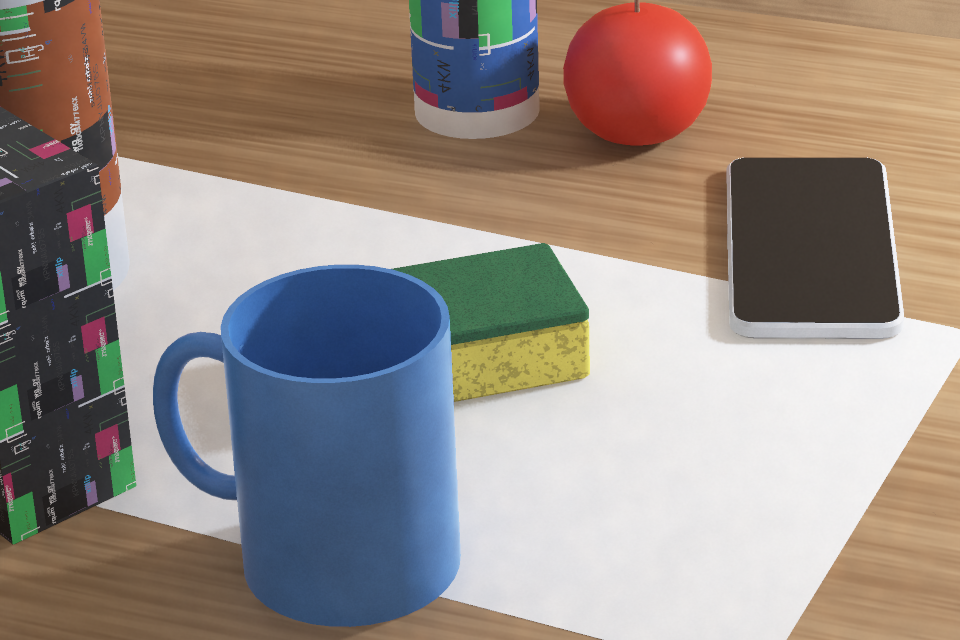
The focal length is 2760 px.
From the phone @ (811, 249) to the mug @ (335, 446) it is 34 cm.
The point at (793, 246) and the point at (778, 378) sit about 10 cm from each other.
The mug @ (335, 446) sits 102 cm from the camera.
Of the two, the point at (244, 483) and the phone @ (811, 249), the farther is the phone @ (811, 249).
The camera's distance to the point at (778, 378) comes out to 120 cm.
